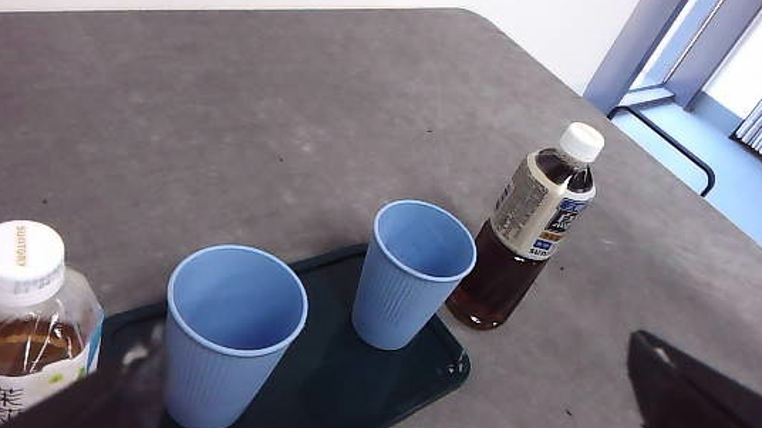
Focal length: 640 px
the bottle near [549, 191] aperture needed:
5.9 cm
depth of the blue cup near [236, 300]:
43.5 cm
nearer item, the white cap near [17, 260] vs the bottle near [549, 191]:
the white cap
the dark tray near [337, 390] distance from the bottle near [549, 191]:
22.2 cm
